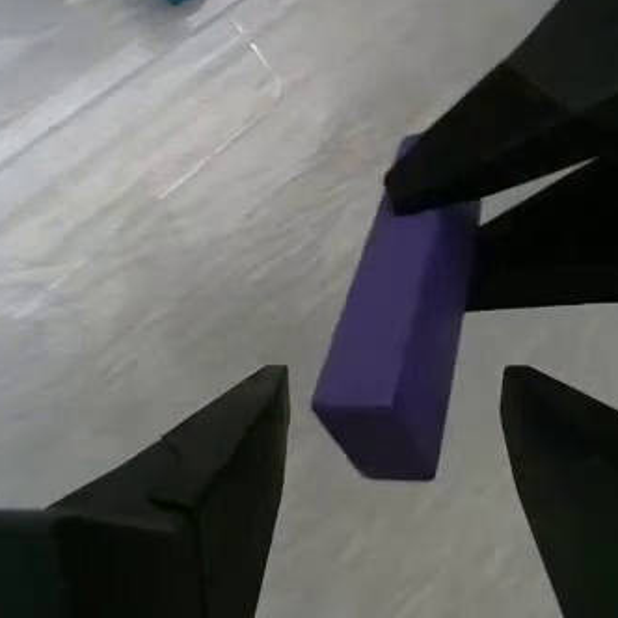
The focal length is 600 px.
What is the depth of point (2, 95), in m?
0.237
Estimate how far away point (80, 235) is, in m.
0.246
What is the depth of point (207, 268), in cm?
27.0
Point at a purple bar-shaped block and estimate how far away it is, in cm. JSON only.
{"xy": [401, 339], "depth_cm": 9.8}
